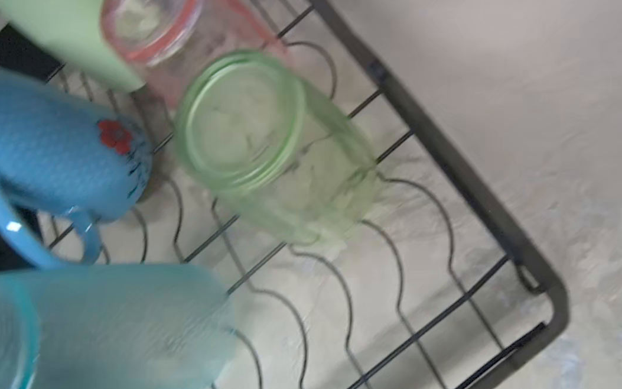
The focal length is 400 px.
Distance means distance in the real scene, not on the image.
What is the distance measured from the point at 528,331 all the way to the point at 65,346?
224 millimetres

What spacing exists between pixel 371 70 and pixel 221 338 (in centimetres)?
19.8

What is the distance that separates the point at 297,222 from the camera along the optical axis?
0.212m

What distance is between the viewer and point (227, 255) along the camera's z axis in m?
0.298

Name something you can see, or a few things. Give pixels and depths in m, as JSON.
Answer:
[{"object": "teal tumbler", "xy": [75, 346], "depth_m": 0.179}, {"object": "pink tumbler", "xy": [173, 14], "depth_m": 0.230}, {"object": "racked green tumbler", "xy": [270, 150], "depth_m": 0.178}, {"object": "blue mug", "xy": [37, 150], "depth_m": 0.262}]

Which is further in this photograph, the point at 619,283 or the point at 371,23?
the point at 371,23

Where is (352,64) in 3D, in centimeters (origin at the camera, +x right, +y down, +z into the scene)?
(3.3, -9.1, 29.8)

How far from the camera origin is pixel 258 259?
285 millimetres

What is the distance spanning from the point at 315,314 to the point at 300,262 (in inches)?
1.32

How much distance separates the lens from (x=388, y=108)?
27.7cm

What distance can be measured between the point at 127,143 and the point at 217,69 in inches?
5.56

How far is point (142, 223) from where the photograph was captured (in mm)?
341

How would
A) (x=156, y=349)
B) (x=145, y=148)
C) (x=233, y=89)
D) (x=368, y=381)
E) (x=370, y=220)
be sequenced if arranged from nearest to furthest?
(x=233, y=89) → (x=156, y=349) → (x=368, y=381) → (x=370, y=220) → (x=145, y=148)

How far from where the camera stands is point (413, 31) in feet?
0.937

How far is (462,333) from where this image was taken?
0.728 ft

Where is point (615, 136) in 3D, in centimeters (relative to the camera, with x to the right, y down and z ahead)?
(18.1, -3.2, 21.4)

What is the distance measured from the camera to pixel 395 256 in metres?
0.247

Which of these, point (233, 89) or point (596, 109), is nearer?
point (233, 89)
